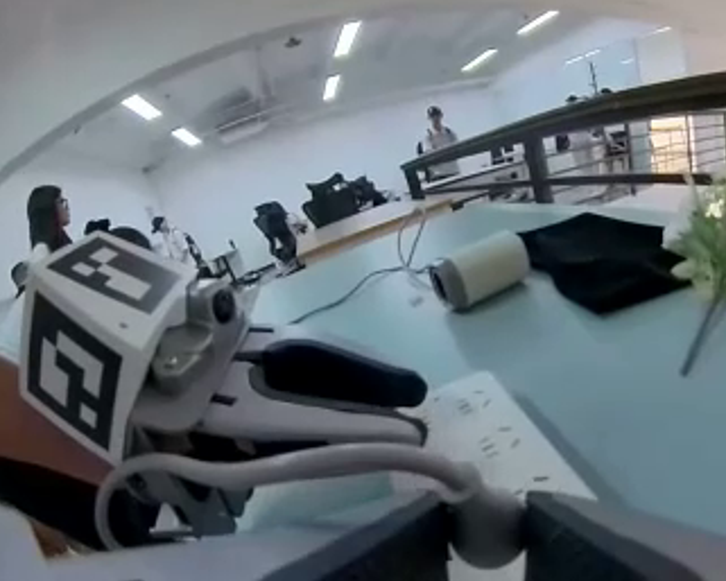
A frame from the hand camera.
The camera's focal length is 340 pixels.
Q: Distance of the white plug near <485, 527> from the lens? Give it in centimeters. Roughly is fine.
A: About 9 cm
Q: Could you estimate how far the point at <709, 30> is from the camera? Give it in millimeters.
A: About 2405 mm
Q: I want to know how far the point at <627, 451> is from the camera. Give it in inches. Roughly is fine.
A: About 6 in
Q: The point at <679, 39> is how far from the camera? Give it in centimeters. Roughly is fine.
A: About 257 cm
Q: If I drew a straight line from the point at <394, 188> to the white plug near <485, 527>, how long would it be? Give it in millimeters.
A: About 6023 mm
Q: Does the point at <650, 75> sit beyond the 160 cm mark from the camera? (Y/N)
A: Y
